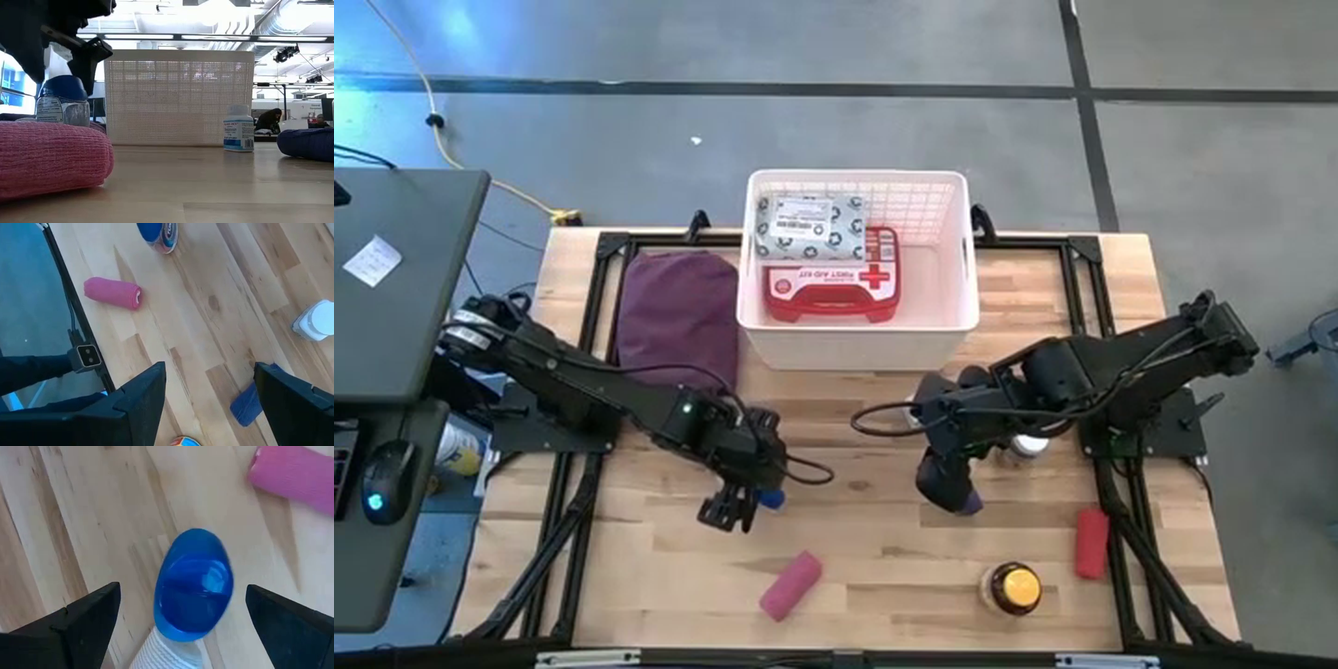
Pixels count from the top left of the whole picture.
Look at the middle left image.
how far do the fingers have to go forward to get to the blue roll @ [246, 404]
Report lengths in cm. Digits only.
15.4
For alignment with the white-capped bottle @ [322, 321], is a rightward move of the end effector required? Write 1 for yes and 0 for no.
1
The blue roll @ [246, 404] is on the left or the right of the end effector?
right
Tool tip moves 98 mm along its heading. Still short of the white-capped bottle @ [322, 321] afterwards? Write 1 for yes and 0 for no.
1
